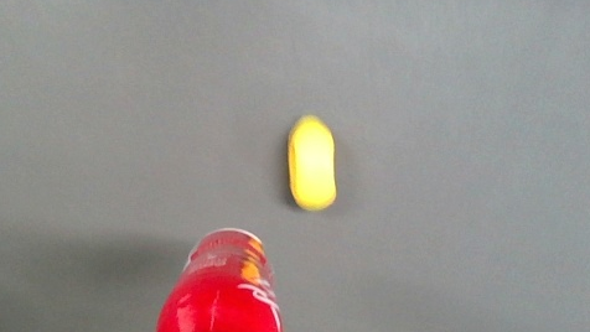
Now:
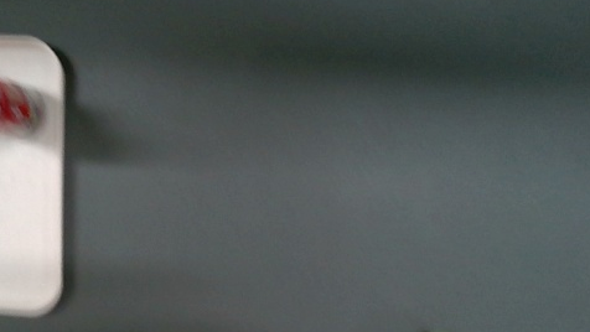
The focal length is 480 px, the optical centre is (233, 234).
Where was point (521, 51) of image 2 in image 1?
out of view
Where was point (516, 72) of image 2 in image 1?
out of view
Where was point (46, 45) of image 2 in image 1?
out of view
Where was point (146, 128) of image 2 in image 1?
out of view
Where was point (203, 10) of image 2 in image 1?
out of view
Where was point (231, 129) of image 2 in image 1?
out of view
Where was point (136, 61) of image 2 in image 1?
out of view
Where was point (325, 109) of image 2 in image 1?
out of view
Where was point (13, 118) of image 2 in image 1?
out of view
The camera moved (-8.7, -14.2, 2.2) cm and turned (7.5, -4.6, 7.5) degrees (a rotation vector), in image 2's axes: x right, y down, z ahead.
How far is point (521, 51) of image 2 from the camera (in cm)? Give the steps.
In image 1: out of view, so can't triangulate
Estimated depth ≈ 43.4 cm
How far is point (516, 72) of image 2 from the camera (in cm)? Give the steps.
In image 1: out of view, so can't triangulate
Estimated depth ≈ 43.6 cm
